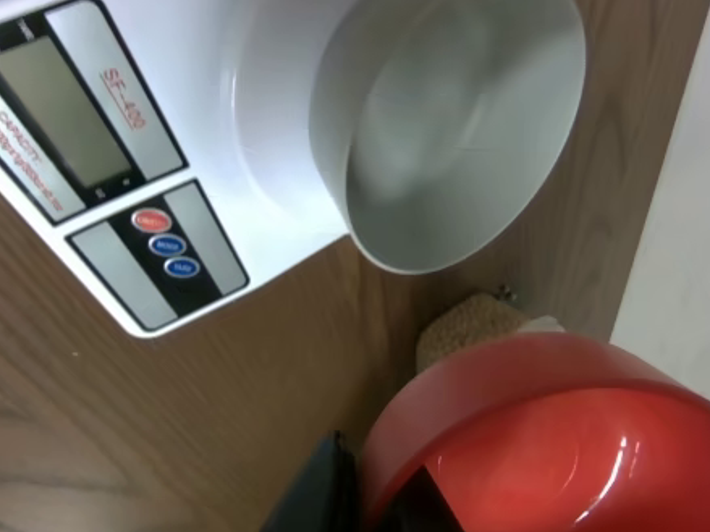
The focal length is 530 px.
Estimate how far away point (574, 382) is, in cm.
6.8
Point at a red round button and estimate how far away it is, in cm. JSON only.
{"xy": [152, 219], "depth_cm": 21.5}
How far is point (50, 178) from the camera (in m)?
0.186
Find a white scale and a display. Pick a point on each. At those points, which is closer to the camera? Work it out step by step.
White scale: at (206, 128), depth ~ 20.1 cm
Display: at (33, 68), depth ~ 16.2 cm
Depths: 16.2 < 20.1
Closer: display
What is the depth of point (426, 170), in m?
0.257
